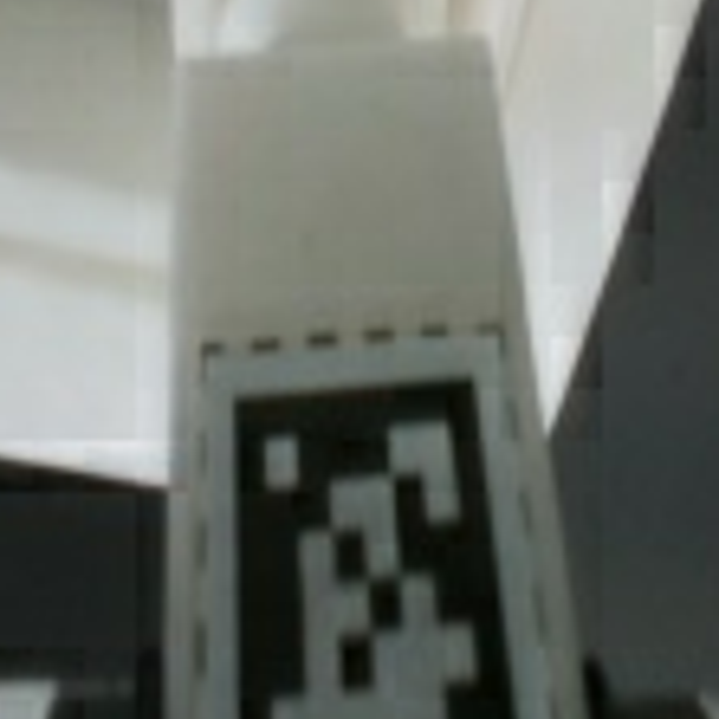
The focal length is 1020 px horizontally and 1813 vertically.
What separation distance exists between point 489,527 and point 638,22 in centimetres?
6.5

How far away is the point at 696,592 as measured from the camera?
0.227 m

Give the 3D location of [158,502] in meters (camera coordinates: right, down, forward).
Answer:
(-0.039, 0.015, 0.196)

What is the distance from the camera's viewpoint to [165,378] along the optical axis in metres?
0.146

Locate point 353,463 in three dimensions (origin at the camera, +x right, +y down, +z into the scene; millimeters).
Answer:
(-1, 4, 78)

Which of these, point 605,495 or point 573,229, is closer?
point 573,229

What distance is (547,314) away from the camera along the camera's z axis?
14.8 cm

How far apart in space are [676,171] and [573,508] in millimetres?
49

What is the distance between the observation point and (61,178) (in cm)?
13.0

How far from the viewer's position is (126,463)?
0.152m

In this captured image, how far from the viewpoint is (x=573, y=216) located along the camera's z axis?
0.461 feet

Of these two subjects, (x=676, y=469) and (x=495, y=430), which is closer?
(x=495, y=430)

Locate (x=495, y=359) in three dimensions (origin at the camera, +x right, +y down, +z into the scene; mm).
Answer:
(11, 0, 81)

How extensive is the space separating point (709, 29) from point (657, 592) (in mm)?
83

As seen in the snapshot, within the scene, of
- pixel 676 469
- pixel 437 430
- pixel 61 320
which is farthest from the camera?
pixel 676 469

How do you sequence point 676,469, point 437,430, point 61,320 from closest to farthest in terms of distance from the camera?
1. point 437,430
2. point 61,320
3. point 676,469

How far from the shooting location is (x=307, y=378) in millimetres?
79

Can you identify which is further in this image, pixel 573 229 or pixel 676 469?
pixel 676 469

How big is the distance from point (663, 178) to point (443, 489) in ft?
0.370

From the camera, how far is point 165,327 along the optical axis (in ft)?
0.471

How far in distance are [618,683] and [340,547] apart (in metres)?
0.175

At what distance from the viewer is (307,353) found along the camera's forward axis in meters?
0.080
